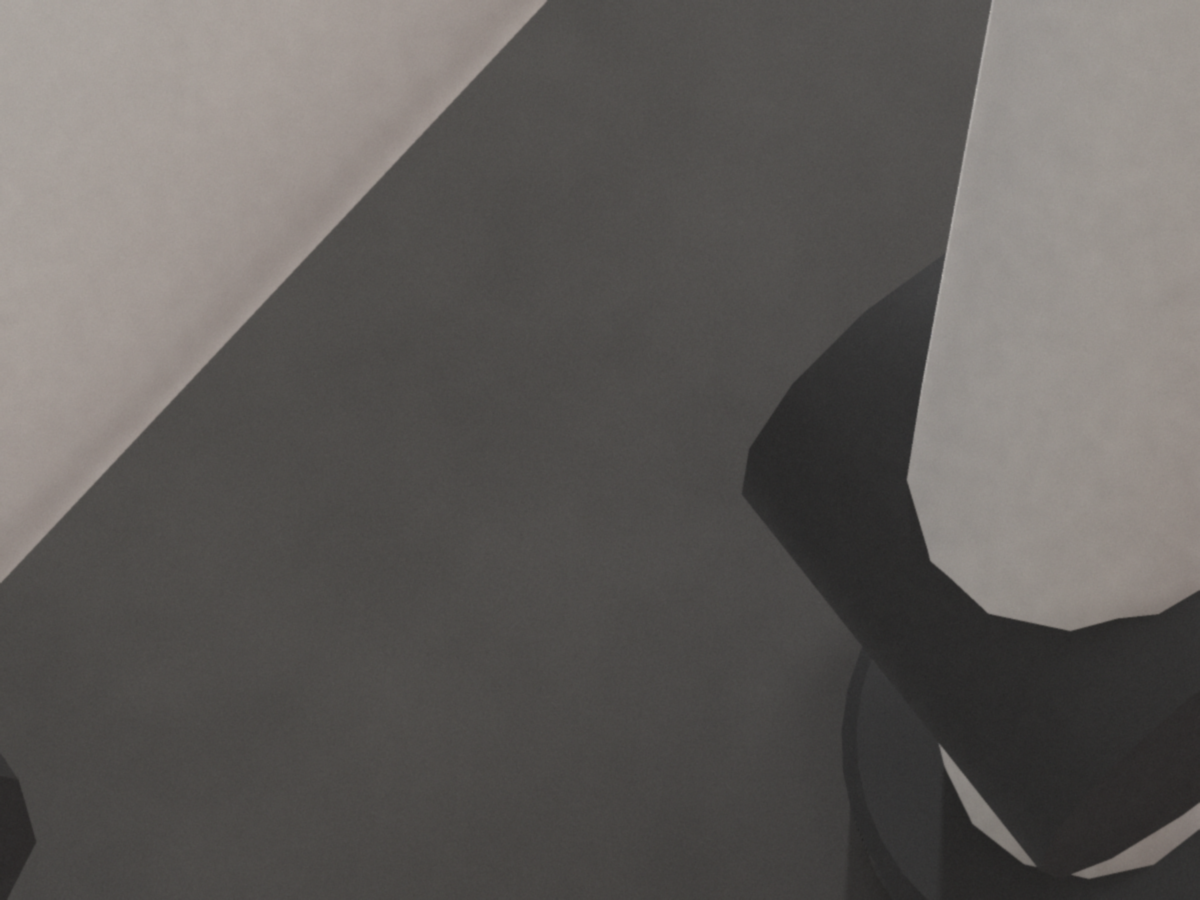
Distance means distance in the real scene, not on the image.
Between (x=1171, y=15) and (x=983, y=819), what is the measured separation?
38.1cm

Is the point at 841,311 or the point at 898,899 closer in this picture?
the point at 898,899

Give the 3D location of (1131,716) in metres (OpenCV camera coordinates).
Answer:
(0.098, 0.049, 0.654)

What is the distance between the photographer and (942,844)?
84.6cm

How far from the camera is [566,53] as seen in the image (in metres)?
0.97

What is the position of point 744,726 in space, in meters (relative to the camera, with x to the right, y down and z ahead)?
(0.037, 0.070, 0.900)

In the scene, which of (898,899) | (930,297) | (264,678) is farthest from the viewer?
(264,678)

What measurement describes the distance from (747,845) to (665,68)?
216 mm

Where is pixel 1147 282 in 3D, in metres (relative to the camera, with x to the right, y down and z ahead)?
(0.083, -0.025, 0.541)

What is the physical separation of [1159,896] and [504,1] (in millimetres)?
525

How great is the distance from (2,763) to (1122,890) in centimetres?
46.8

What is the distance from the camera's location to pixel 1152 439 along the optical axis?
1.927 ft

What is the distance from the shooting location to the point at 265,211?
358mm

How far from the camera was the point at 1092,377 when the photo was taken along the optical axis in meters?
0.57

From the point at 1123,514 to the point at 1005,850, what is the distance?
0.24 metres

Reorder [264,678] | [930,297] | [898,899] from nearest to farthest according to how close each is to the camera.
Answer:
[930,297] < [898,899] < [264,678]

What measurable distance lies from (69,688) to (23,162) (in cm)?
59.7

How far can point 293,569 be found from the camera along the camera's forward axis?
93.2 centimetres

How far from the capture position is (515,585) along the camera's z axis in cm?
92.1

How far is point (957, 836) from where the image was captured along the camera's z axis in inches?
33.32

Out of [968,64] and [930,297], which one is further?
[968,64]

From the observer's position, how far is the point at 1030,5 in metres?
0.51
